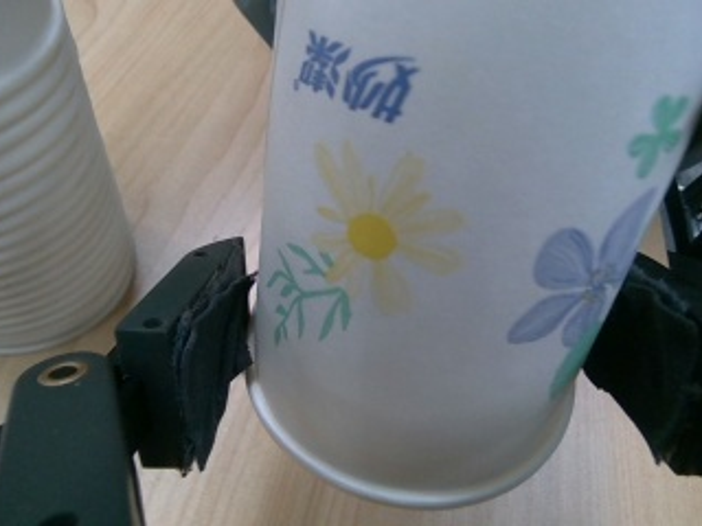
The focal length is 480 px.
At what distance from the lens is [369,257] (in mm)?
62

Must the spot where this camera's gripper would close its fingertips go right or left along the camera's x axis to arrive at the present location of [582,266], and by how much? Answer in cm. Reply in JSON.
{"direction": "right", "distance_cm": 1.7}

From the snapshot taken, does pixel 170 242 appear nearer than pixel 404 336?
No

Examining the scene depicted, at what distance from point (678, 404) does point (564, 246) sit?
3.6 centimetres

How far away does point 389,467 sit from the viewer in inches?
3.20

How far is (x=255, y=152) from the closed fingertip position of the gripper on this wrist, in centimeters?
15.0

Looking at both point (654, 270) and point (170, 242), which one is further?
point (170, 242)

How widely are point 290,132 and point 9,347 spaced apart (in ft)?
0.49

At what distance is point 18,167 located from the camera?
11.1cm

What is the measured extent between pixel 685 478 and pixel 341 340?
0.640 feet

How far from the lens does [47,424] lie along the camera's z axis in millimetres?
57

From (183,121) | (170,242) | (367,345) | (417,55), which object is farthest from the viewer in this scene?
(183,121)

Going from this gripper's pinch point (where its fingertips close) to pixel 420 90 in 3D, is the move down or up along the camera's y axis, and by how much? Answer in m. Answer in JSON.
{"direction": "up", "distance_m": 0.020}

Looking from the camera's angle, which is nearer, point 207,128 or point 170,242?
point 170,242

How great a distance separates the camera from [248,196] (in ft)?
0.73

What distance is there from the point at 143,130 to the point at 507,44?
222mm

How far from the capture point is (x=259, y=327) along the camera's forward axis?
0.09 meters

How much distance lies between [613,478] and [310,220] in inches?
7.17

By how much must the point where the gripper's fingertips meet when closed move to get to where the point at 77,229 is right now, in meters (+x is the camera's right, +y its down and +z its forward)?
(-0.093, -0.012, 0.030)

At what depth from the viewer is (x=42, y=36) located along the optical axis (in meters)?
0.10

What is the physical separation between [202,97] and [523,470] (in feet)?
0.77

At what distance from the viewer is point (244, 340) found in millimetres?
93

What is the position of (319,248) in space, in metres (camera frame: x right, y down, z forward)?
(-0.004, -0.002, 0.066)

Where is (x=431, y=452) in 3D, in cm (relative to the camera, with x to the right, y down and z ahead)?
(1.3, 3.1, 7.8)

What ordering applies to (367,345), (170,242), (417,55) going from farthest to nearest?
1. (170,242)
2. (367,345)
3. (417,55)

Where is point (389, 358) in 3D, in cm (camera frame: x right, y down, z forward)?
(0.6, 1.4, 6.9)

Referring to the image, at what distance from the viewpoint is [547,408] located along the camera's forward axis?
7.9cm
